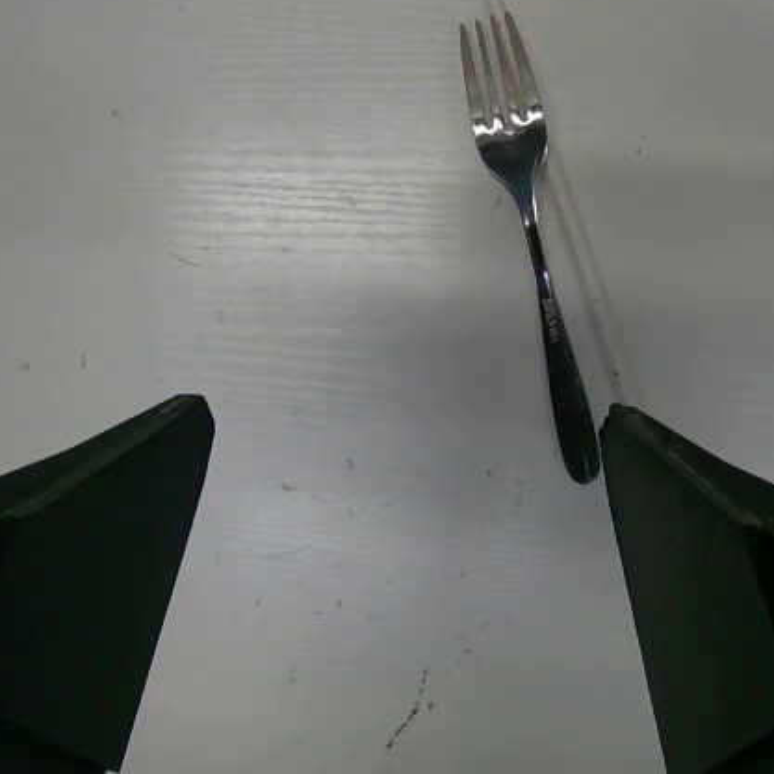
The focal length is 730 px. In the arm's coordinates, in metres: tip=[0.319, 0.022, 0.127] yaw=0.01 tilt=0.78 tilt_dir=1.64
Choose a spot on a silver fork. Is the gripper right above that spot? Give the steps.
Silver fork: at (507, 106)
Spot straight below the gripper: (433, 346)
Error right in the picture: about 0.025 m
Error up in the picture: about 0.084 m
Picture right, in the arm's axes = (cos(yaw), sin(yaw)) = (cos(0.01), sin(0.01)) = (1.000, 0.010)
Picture up, in the arm's axes = (-sin(yaw), cos(yaw)) = (-0.010, 1.000)
Move = error right * picture right + error up * picture up = 0.025 * (1.000, 0.010) + 0.084 * (-0.010, 1.000) = (0.024, 0.084) m
Target = tip + move = (0.319, 0.022) + (0.024, 0.084) = (0.343, 0.106) m
Length of the move = sqrt(0.024^2 + 0.084^2) = 0.087 m
Lined up (within 0.02 m)? 0.087 >= 0.02, so no
